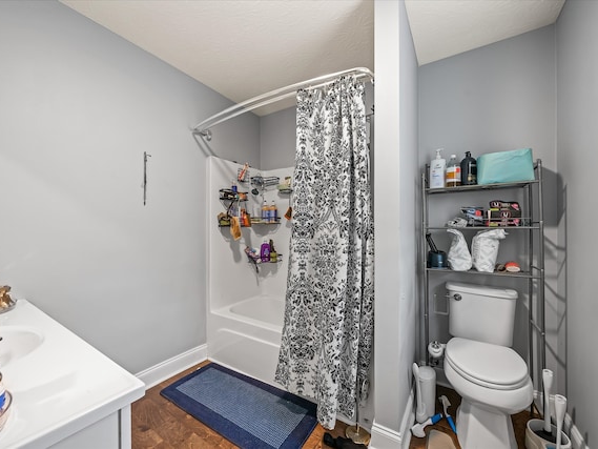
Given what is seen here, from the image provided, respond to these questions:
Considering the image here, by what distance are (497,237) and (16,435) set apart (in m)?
2.26

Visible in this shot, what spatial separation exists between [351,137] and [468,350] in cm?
145

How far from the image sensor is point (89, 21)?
1635 mm

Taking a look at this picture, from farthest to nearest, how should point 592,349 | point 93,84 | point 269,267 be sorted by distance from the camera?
1. point 269,267
2. point 93,84
3. point 592,349

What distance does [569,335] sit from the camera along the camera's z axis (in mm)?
1640

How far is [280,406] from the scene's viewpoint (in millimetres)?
1741

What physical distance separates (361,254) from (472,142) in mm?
1338

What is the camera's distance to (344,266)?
1.48m

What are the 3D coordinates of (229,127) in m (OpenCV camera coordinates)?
(-0.72, -0.99, 2.67)

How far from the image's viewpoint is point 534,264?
187 cm

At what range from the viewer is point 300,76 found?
233 centimetres

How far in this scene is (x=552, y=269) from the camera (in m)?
1.80

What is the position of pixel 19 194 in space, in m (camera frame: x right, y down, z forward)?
(-1.51, -0.16, 1.35)

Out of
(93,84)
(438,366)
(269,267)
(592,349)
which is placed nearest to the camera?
(592,349)

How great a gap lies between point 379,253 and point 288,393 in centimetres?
126

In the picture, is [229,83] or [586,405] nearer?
[586,405]

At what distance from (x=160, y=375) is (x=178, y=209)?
51.4 inches

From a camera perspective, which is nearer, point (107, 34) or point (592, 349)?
point (592, 349)

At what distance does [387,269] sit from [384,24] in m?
1.28

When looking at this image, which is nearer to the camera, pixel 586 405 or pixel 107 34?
pixel 586 405

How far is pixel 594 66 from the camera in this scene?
1362 millimetres

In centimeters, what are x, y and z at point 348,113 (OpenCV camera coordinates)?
(28, -65, 155)

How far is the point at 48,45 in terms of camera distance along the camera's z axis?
1454 millimetres
